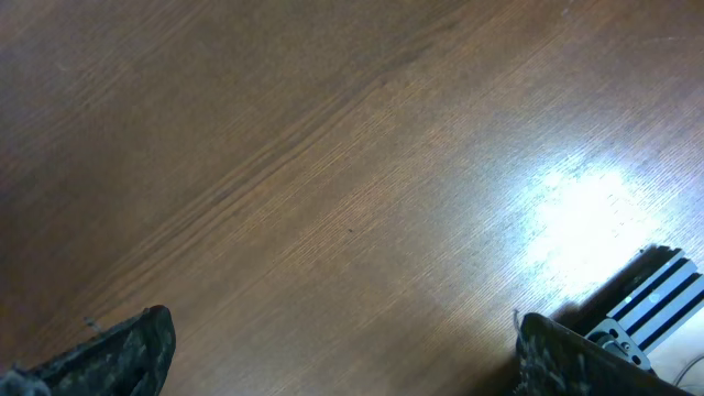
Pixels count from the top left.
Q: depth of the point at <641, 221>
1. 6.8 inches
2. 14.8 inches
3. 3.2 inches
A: 2
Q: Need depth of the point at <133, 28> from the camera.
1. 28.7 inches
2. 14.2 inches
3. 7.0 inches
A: 2
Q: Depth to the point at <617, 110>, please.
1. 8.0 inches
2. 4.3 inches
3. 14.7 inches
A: 3
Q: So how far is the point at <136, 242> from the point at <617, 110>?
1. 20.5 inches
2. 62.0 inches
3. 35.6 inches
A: 1
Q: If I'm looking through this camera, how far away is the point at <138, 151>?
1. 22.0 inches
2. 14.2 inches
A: 2
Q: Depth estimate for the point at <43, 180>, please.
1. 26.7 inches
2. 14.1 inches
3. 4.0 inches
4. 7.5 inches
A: 2
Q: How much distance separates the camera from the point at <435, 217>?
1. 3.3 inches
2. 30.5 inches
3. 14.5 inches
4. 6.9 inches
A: 3
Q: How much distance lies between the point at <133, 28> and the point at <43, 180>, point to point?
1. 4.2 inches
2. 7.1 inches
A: 2
